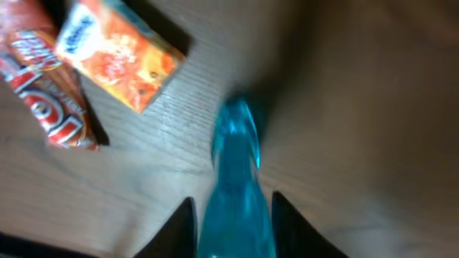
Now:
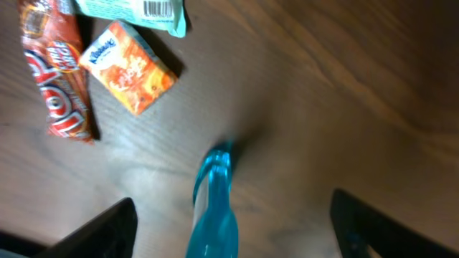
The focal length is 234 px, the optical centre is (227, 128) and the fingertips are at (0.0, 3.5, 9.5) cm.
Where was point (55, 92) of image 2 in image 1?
[39, 97]
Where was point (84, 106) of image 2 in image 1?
[80, 108]
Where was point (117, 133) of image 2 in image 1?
[126, 135]
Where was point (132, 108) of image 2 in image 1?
[132, 105]
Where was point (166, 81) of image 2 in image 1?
[168, 62]
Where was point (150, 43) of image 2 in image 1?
[140, 13]
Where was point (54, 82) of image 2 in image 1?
[35, 85]
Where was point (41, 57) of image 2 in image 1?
[9, 56]
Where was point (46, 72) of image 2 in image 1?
[20, 73]
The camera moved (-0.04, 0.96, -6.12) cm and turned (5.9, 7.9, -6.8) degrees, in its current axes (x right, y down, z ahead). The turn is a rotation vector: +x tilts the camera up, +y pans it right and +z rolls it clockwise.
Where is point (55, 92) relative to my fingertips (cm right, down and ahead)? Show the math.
Match in image 1: (39, 97)
Lens distortion: small
Corrected for the turn = (39, 97) rotated by (-5.9, -7.9, 6.8) degrees = (-13, 92)
Shift in x = -13 − 55 = -68 px
Pixels from centre = -13 − 227 = -240 px
Depth = (focal length × move right − pixels from centre × move ahead) / shift = (234 × (-0.04) − (-240) × (-6.12)) / (-68) = (-9.36 − 1468.8) / (-68) = -1478.16 / (-68) = 21.7 cm
Right of the camera ≈ -16.2 cm
Down from the camera ≈ -3.3 cm
From the fingertips = (right, down, depth) − fingertips = (-16.2, -3.3, 21.7) − (0.0, 3.5, 9.5) = (-16.2, -6.8, 12.2) cm
Would the fingertips close on that exact spot? no
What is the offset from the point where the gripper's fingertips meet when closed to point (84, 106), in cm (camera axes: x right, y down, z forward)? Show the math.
Match in image 1: (80, 108)
Lens distortion: small
Corrected for the turn = (80, 108) rotated by (-5.9, -7.9, 6.8) degrees = (34, 110)
Shift in x = 34 − 84 = -50 px
Pixels from centre = 34 − 227 = -193 px
Depth = (focal length × move right − pixels from centre × move ahead) / shift = (234 × (-0.04) − (-193) × (-6.12)) / (-50) = (-9.36 − 1181.16) / (-50) = -1190.52 / (-50) = 23.8 cm
Right of the camera ≈ -14.7 cm
Down from the camera ≈ -2.2 cm
From the fingertips = (right, down, depth) − fingertips = (-14.7, -2.2, 23.8) − (0.0, 3.5, 9.5) = (-14.7, -5.7, 14.3) cm
Would the fingertips close on that exact spot? no
